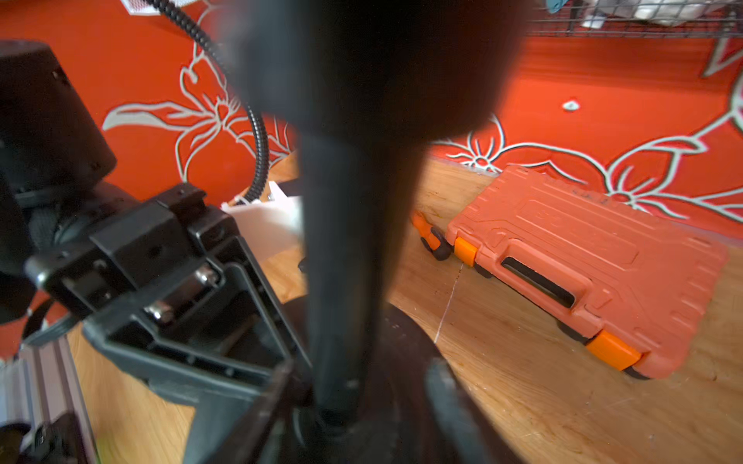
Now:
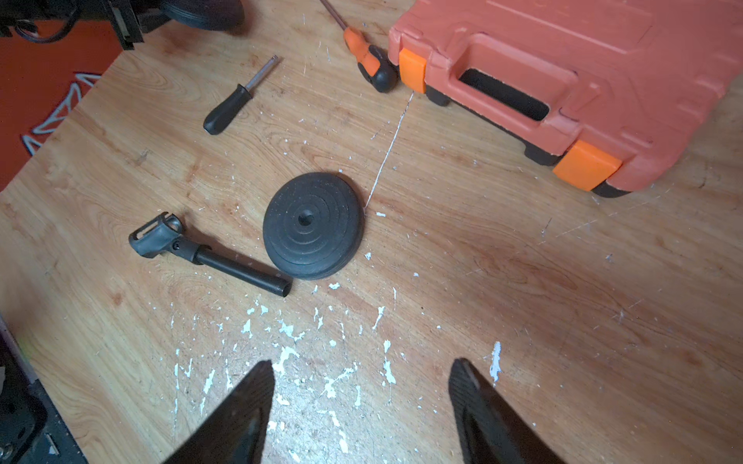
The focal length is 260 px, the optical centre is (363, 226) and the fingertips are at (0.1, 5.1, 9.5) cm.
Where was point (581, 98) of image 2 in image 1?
[599, 299]
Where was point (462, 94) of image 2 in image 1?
[506, 277]
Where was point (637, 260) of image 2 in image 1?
[678, 444]
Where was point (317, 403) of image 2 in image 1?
out of view
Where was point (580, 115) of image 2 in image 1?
[601, 312]
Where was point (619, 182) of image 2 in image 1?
[643, 370]
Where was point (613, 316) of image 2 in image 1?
out of view
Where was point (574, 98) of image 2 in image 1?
[593, 298]
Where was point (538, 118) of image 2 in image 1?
[567, 305]
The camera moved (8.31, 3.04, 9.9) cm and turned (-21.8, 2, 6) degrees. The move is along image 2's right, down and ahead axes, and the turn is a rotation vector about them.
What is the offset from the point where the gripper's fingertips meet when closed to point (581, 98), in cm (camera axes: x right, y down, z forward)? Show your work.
In image 1: (599, 299)
Lens distortion: small, but non-square pixels can throw off triangulation
Estimated depth ~ 21.1 cm
Right of the camera ~ 17.7 cm
Down from the camera ~ -9.7 cm
Offset = (right, down, depth) - fingertips = (17.7, -9.7, 21.1) - (0.1, 5.1, 9.5) = (17.6, -14.8, 11.6) cm
Is that point where the fingertips would close? no
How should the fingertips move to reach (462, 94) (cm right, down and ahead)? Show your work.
In image 1: (506, 277)
Lens distortion: small, but non-square pixels can throw off triangulation
Estimated depth ~ 25.9 cm
Right of the camera ~ 9.9 cm
Down from the camera ~ -12.2 cm
Offset = (right, down, depth) - fingertips = (9.9, -12.2, 25.9) - (0.1, 5.1, 9.5) = (9.8, -17.3, 16.4) cm
Is that point where the fingertips would close? no
